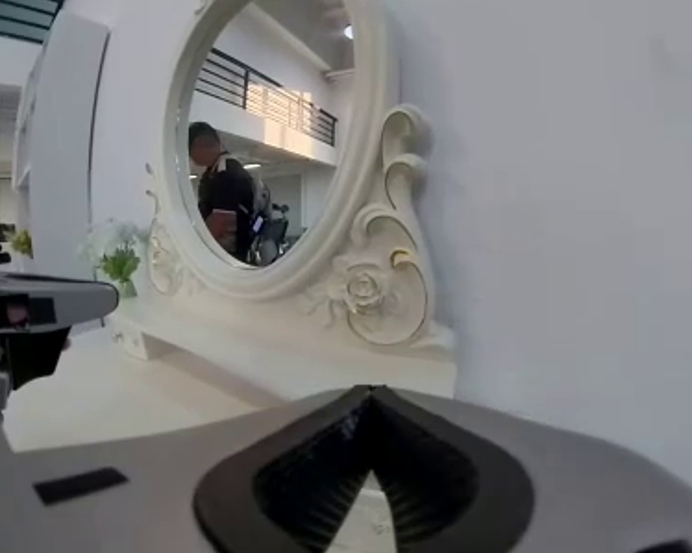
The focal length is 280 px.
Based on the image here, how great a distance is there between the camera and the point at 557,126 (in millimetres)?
268

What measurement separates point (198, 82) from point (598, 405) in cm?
97.6

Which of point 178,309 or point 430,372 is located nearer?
point 430,372

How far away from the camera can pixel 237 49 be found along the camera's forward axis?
1.473 ft

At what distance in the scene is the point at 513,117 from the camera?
29.2 centimetres

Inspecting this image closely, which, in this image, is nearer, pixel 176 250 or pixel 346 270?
pixel 346 270

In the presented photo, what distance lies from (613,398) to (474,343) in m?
0.237

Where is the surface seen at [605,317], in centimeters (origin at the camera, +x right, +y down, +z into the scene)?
(34.8, 6.4, 28.5)

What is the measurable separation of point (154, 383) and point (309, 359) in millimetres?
308

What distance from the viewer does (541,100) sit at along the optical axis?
0.883 feet

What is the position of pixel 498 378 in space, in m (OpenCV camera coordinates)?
(0.219, 0.153, 0.363)

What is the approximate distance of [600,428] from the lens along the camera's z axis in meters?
0.301

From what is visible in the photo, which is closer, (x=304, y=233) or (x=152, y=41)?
(x=304, y=233)

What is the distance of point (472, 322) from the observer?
372 mm

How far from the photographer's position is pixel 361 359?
1.236 feet

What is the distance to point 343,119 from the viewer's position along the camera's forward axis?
360mm

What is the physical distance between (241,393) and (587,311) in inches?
21.10

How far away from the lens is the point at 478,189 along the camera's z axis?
33.5 cm

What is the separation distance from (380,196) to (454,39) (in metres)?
0.261

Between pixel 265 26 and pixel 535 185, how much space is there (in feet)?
1.824

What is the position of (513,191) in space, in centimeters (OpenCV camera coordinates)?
(21.8, -10.9, 31.4)
